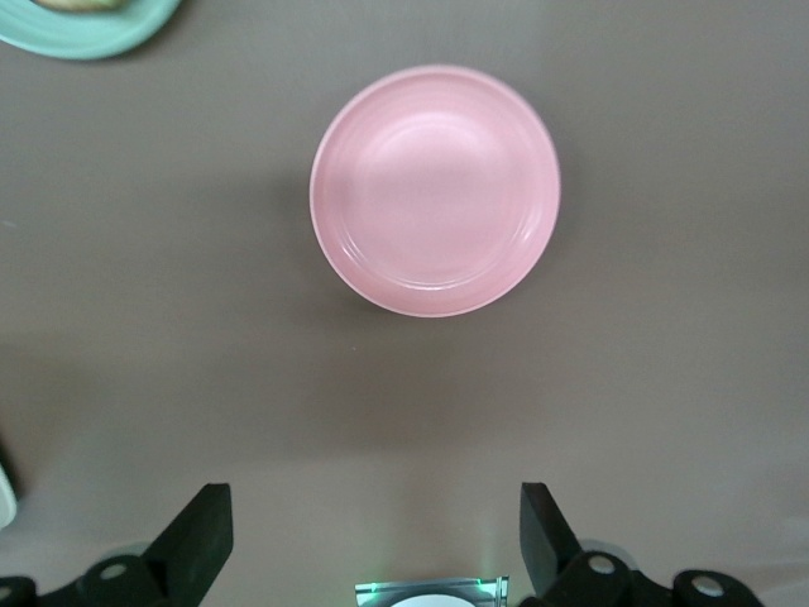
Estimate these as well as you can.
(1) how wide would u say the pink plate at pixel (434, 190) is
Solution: Approx. 19.7 centimetres
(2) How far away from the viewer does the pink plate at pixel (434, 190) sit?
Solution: Approx. 40.4 centimetres
